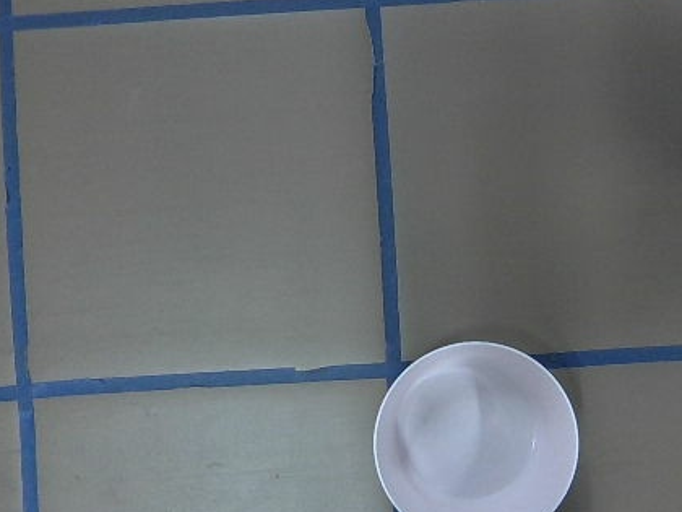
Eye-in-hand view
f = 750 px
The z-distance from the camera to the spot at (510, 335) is 47.9 centimetres.
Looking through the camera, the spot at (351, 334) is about 48.6 centimetres away.
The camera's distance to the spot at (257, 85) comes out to 50.0 centimetres.
